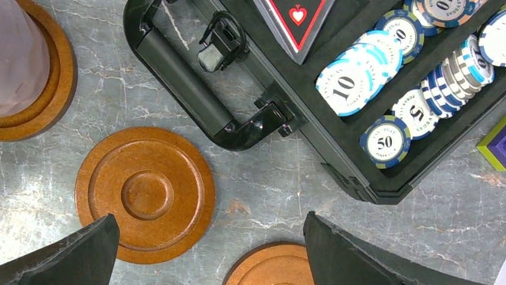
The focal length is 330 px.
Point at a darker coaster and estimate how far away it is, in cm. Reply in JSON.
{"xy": [18, 126], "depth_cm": 24.5}
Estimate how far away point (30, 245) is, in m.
0.27
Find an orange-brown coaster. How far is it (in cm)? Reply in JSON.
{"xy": [145, 180], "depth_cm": 26.5}
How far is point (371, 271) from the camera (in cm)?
8.7
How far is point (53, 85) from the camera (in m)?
0.25
